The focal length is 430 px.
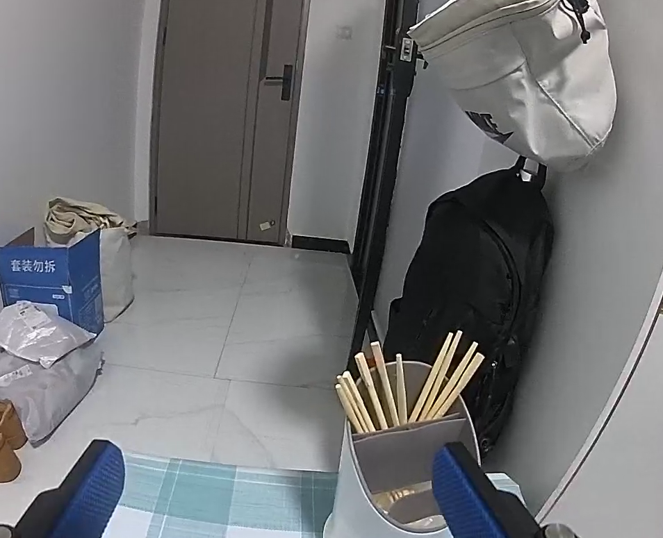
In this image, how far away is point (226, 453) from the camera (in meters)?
0.954

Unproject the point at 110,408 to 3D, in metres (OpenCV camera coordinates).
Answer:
(-0.601, 0.371, 1.014)

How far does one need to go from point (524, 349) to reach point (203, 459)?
772 mm

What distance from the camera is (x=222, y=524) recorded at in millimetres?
338

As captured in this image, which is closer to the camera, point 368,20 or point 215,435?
point 215,435

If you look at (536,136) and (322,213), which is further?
(322,213)

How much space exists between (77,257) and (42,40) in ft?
2.785

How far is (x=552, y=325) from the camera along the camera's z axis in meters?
0.518

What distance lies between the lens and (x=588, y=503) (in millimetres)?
423

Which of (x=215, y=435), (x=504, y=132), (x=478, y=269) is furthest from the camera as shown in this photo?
(x=215, y=435)

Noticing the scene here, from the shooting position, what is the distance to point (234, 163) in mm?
2436

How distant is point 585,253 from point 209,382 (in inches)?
42.45

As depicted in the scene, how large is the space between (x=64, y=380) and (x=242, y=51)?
2.017 meters

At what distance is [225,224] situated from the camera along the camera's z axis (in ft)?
8.411

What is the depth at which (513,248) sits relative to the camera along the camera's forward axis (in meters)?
0.491

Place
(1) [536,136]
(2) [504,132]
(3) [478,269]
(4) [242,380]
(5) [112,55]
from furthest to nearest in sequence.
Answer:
(5) [112,55] > (4) [242,380] > (3) [478,269] > (2) [504,132] > (1) [536,136]

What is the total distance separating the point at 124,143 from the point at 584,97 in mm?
2299

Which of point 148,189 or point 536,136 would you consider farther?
point 148,189

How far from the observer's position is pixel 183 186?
96.67 inches

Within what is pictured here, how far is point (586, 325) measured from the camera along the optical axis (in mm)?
443

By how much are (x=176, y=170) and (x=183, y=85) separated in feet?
1.737

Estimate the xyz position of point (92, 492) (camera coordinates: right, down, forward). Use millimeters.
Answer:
(-51, 47, 72)

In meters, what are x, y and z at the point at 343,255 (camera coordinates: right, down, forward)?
(0.073, -0.079, 2.561)
